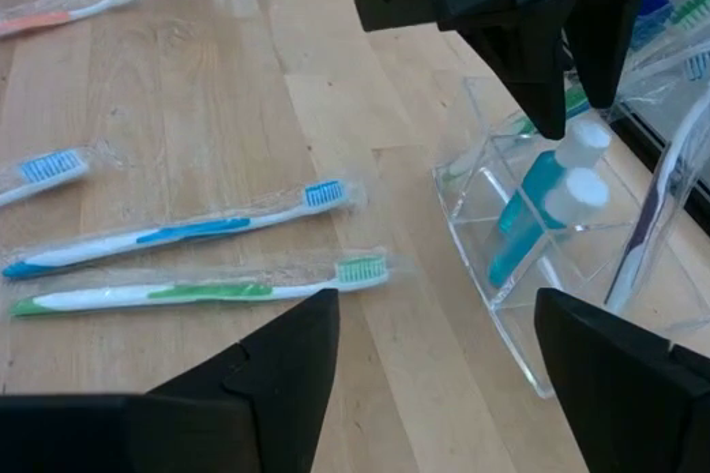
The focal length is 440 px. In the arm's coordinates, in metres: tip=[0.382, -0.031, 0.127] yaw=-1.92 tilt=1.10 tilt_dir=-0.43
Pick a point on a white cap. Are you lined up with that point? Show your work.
White cap: pixel (575, 199)
Where the gripper would land if lowered vertically: (370, 453)
Offset right in the picture ≈ 0.086 m
Offset up in the picture ≈ 0.096 m
Picture right, in the arm's axes = (cos(yaw), sin(yaw)) = (cos(-1.92), sin(-1.92)) = (-0.342, -0.940)
Picture up, in the arm's axes = (-sin(yaw), cos(yaw)) = (0.940, -0.342)
Move = offset right * picture right + offset up * picture up = 0.086 * (-0.342, -0.940) + 0.096 * (0.940, -0.342) = (0.061, -0.114) m
Goal = tip + move = (0.382, -0.031) + (0.061, -0.114) = (0.443, -0.145) m
Length of the move = sqrt(0.061^2 + (-0.114)^2) = 0.129 m
Lined up (within 0.02 m)? 0.129 >= 0.02, so no
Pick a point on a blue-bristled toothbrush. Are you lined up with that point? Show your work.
Blue-bristled toothbrush: pixel (327, 195)
Where the gripper would land if lowered vertically: (370, 453)
Offset right in the picture ≈ -0.036 m
Offset up in the picture ≈ 0.145 m
Picture right, in the arm's axes = (cos(yaw), sin(yaw)) = (cos(-1.92), sin(-1.92)) = (-0.342, -0.940)
Picture up, in the arm's axes = (-sin(yaw), cos(yaw)) = (0.940, -0.342)
Move = offset right * picture right + offset up * picture up = -0.036 * (-0.342, -0.940) + 0.145 * (0.940, -0.342) = (0.149, -0.016) m
Goal = tip + move = (0.382, -0.031) + (0.149, -0.016) = (0.531, -0.047) m
Length of the move = sqrt(0.149^2 + (-0.016)^2) = 0.150 m
Lined up (within 0.02 m)? 0.150 >= 0.02, so no
